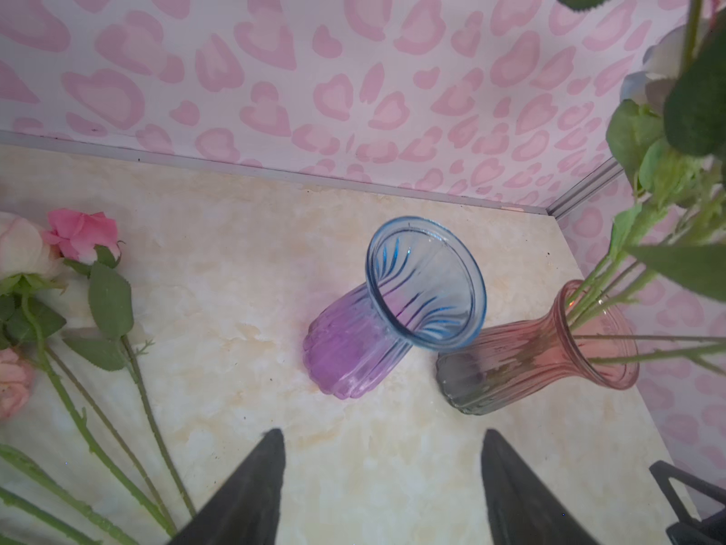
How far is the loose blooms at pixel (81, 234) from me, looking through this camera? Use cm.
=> 31.3
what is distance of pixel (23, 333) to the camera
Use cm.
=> 28.1
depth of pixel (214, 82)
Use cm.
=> 38.6
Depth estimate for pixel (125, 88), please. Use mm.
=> 375
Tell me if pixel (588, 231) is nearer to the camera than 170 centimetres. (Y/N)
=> Y
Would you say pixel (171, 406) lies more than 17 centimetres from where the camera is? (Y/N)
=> Y
